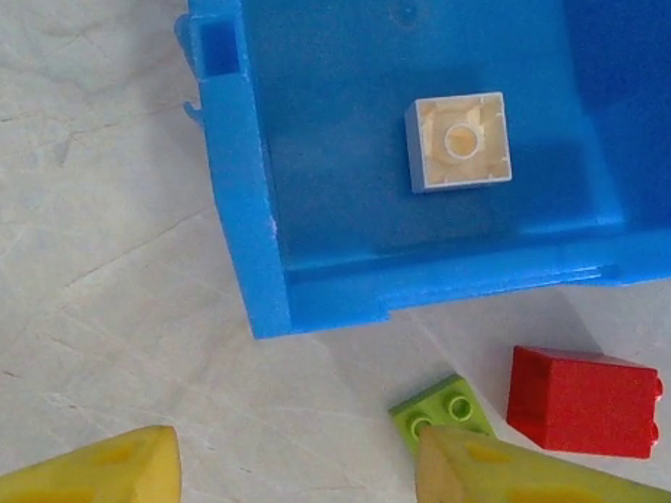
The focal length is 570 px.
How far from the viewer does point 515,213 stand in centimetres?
22.9

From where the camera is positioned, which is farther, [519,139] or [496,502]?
[519,139]

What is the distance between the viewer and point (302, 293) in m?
0.167

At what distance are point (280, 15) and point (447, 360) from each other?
0.497 ft

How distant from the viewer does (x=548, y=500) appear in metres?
0.073

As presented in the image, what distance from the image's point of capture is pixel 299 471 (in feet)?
0.730

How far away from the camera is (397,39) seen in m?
0.227

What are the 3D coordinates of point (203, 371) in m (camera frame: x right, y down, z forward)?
(-0.051, 0.047, 0.219)

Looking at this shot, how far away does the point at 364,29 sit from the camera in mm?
225

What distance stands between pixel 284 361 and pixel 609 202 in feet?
0.461

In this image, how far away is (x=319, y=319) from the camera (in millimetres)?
168

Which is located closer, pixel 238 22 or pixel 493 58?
pixel 238 22

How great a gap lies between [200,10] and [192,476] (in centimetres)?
17.5

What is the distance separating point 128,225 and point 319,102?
89 millimetres

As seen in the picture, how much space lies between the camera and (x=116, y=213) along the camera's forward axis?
0.216 meters

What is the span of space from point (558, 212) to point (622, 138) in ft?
0.114

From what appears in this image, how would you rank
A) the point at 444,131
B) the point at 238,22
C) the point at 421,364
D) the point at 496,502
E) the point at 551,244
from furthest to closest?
1. the point at 421,364
2. the point at 444,131
3. the point at 551,244
4. the point at 238,22
5. the point at 496,502

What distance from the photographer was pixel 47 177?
214mm

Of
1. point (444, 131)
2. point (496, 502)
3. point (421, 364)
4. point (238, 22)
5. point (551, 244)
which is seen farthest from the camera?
point (421, 364)

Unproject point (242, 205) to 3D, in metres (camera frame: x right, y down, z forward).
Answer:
(-0.020, -0.010, 0.121)

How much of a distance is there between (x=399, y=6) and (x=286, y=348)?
0.143 meters

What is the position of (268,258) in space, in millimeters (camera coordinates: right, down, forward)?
(-16, 2, 139)

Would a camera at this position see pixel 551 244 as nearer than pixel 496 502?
No
